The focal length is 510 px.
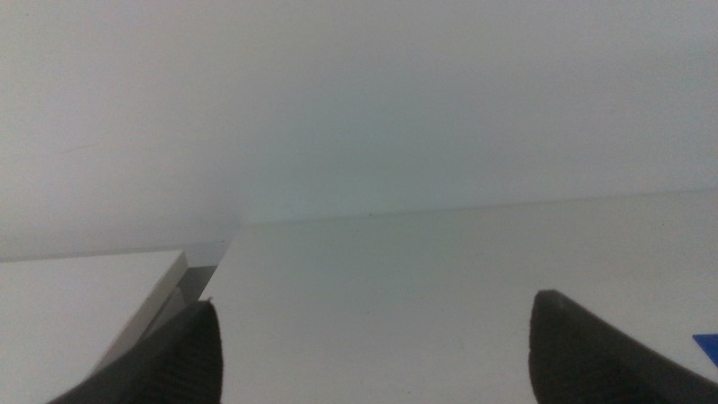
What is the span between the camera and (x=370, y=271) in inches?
21.12

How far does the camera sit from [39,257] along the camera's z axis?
0.709 metres

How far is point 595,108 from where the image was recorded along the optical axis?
1.970 feet

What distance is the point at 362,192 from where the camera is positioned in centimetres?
65.4

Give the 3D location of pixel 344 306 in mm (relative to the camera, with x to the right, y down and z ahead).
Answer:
(-19, 97, 481)

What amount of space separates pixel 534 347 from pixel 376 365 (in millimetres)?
304

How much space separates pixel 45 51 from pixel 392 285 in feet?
1.582

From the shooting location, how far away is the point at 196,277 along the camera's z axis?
25.12 inches

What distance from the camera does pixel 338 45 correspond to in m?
0.579

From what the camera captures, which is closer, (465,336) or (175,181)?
(465,336)

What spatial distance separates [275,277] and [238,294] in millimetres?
44

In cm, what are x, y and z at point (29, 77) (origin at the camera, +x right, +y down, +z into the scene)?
(-39.7, -15.0, 60.4)

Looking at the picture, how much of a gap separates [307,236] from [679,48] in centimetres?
47.9

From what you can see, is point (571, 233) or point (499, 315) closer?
point (499, 315)

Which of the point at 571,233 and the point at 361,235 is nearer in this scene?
the point at 571,233

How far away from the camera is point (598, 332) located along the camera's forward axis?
0.093m

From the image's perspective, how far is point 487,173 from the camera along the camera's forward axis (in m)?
0.637
